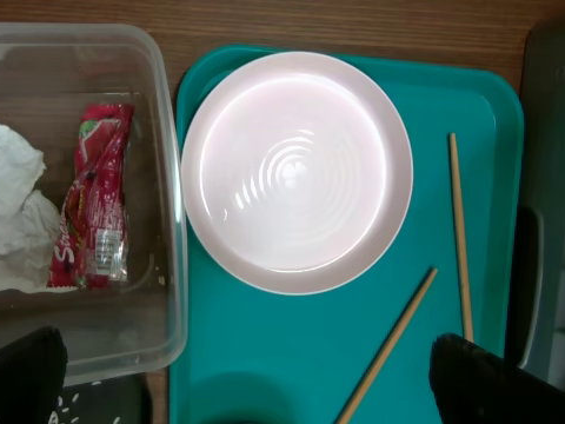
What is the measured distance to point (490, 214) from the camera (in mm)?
372

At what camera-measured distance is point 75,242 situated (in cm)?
23.3

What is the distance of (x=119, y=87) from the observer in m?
0.273

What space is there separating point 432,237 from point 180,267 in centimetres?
24.4

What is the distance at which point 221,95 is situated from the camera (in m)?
0.283

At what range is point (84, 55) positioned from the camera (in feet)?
0.694

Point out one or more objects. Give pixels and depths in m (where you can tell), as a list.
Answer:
- red wrapper [95, 193]: 0.256 m
- clear tub [166, 236]

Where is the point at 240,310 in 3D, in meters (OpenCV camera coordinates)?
(-0.035, 0.081, 0.313)

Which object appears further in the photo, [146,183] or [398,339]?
[398,339]

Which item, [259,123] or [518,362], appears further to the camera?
[518,362]

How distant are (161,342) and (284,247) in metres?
0.133

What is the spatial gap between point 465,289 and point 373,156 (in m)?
0.155

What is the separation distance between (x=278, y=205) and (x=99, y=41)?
174 millimetres

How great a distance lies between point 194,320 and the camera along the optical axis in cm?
30.3

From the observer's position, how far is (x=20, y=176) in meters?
0.252

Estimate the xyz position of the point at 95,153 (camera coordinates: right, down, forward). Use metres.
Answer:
(-0.133, -0.042, 0.261)

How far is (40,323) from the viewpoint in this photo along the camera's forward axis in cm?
26.6

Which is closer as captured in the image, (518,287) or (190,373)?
(190,373)
